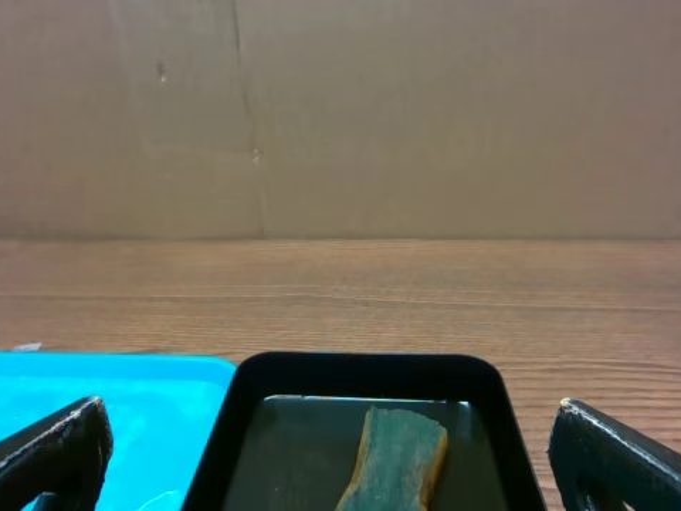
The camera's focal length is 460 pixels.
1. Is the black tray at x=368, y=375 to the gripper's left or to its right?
The black tray at x=368, y=375? right.
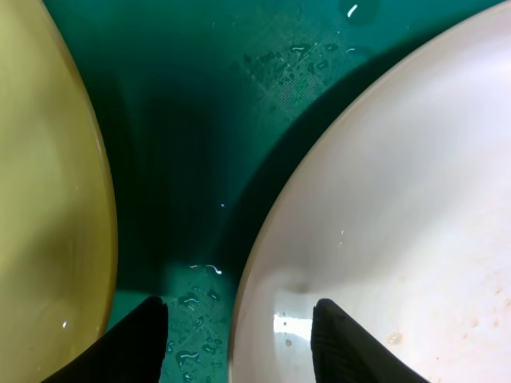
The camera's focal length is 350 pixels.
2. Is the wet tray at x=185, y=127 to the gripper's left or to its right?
The wet tray at x=185, y=127? left.
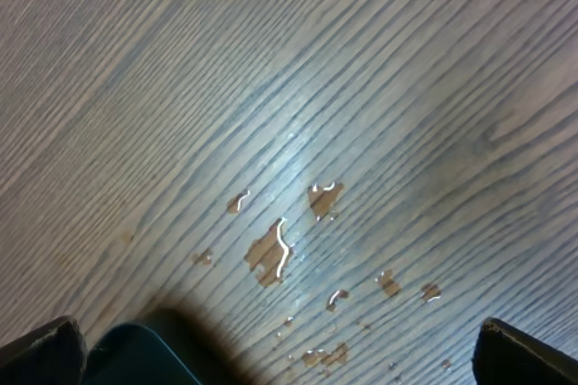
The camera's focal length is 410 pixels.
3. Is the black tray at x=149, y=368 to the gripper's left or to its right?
The black tray at x=149, y=368? left.
